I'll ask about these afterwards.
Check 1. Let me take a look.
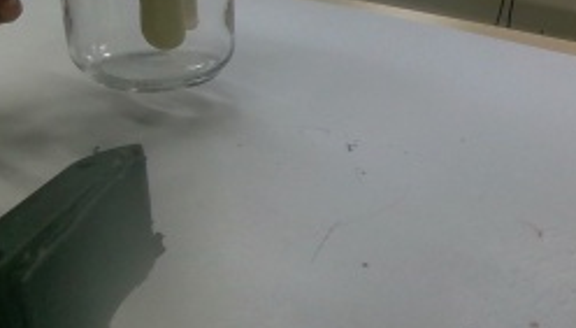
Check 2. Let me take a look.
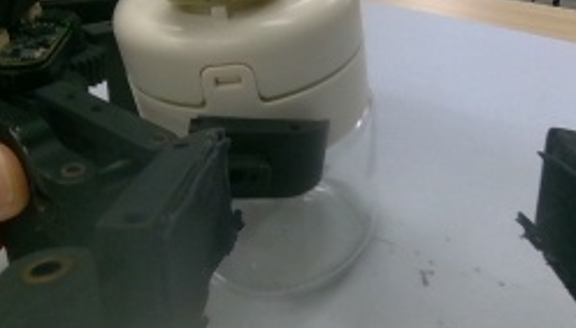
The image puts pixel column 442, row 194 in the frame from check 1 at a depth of 23.2 cm.
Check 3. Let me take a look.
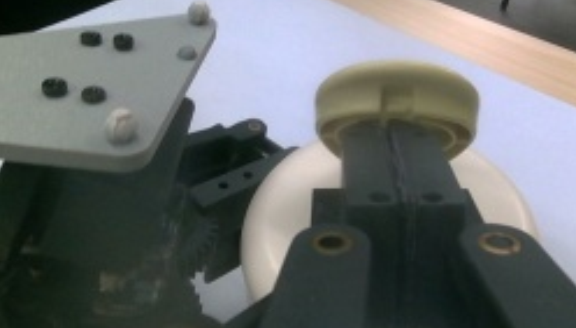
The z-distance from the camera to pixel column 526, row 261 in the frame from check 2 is 19.9 cm.
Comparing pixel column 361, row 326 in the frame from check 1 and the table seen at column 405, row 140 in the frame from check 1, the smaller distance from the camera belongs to pixel column 361, row 326 in the frame from check 1.
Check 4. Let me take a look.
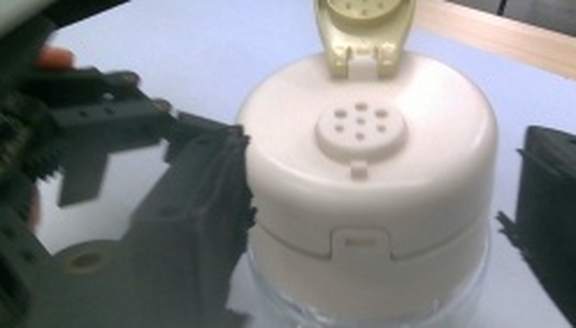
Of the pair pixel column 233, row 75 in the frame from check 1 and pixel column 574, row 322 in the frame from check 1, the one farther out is pixel column 233, row 75 in the frame from check 1.
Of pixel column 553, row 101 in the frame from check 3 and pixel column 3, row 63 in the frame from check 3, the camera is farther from pixel column 553, row 101 in the frame from check 3.
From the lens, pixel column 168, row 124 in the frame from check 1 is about 29.6 cm away.
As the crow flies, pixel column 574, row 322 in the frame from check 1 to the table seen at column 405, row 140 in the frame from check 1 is 12.9 cm.
